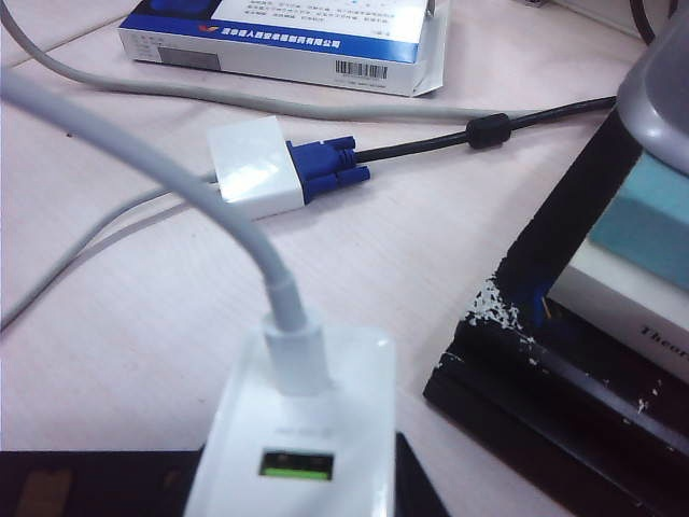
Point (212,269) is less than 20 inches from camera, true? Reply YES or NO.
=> YES
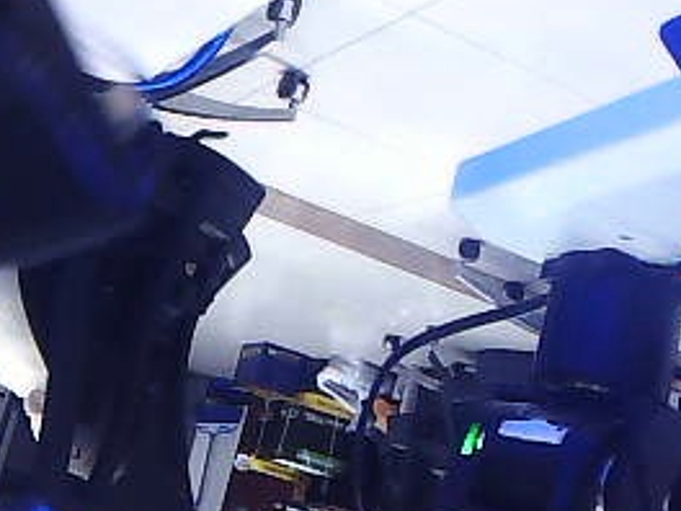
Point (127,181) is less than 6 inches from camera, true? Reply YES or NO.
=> NO
